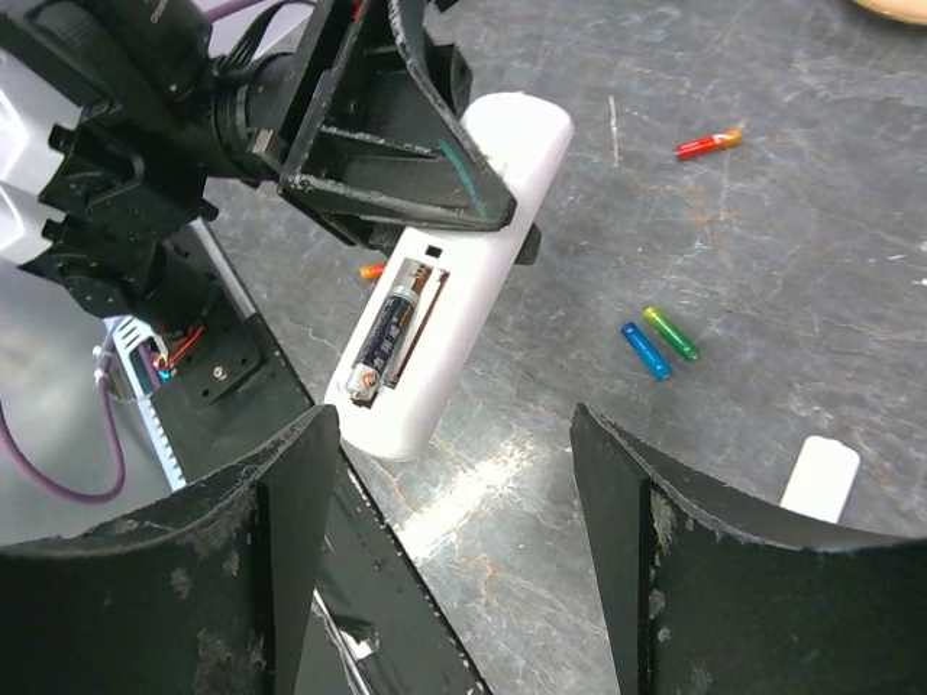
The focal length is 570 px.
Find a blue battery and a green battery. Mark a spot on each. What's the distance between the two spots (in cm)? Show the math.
Blue battery: at (658, 365), depth ~ 35.2 cm
Green battery: at (664, 326), depth ~ 36.1 cm
Gap across the image ~ 2.6 cm
Depth gap = 36.1 - 35.2 = 0.9 cm
Distance = sqrt(gap across the image**2 + depth gap**2) = sqrt(2.6**2 + 0.9**2) = 2.8 cm
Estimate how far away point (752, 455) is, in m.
0.33
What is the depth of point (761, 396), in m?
0.34
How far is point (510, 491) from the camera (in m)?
0.36
